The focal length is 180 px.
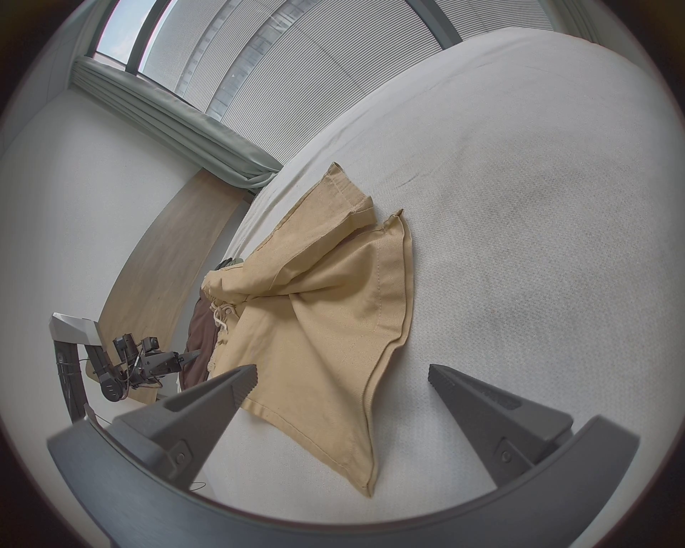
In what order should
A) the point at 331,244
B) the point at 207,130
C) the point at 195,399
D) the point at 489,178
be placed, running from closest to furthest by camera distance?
the point at 195,399
the point at 489,178
the point at 331,244
the point at 207,130

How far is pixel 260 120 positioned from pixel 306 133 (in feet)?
1.047

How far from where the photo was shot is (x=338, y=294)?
0.526ft

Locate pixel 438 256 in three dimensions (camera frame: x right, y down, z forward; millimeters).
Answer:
(63, -12, 114)

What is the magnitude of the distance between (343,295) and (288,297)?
0.289 ft

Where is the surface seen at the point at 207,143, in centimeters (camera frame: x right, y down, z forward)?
(-88.1, -85.1, 88.0)

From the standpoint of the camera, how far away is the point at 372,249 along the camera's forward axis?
0.470ft

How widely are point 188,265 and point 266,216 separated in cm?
67.0

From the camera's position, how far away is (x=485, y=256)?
9.1 centimetres

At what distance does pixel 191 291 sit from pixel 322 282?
1.028 meters

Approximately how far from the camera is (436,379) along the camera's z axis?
0.252 feet

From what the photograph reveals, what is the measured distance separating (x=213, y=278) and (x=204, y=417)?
370mm

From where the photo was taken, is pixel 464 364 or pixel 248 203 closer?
pixel 464 364

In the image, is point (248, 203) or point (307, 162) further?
point (248, 203)

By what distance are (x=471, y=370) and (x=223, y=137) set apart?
1477 millimetres

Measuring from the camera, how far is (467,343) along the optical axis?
0.081 m

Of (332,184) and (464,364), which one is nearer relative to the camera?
(464,364)

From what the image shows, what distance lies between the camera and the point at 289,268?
0.174m

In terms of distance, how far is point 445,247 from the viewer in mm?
112

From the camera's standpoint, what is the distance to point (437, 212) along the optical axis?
0.420 ft

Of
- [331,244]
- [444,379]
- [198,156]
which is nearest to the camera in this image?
[444,379]

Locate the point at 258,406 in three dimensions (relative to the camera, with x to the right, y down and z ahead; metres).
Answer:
(-0.091, 0.143, 0.164)

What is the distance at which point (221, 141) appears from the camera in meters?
0.890
